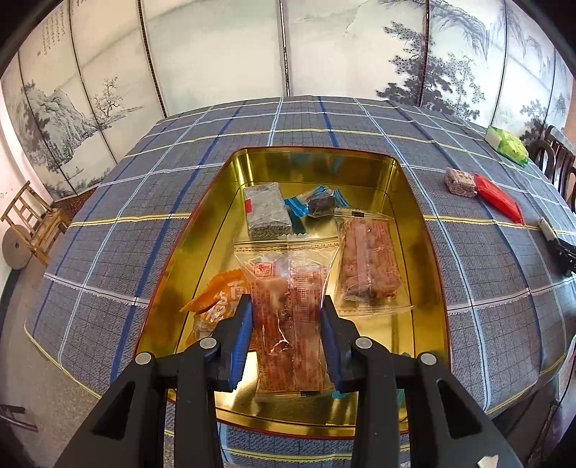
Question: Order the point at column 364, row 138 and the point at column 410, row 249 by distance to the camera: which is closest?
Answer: I'd say the point at column 410, row 249.

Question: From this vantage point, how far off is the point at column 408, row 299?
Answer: 15.1cm or so.

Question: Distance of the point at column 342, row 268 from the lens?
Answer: It's roughly 16.1cm from the lens.

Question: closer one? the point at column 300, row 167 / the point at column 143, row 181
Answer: The point at column 300, row 167 is nearer the lens.

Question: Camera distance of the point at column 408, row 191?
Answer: Looks like 17.0cm.

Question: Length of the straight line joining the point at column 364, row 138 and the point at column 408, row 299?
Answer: Just about 29.1cm.

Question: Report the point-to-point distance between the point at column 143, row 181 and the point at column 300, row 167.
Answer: It comes to 25.9cm.

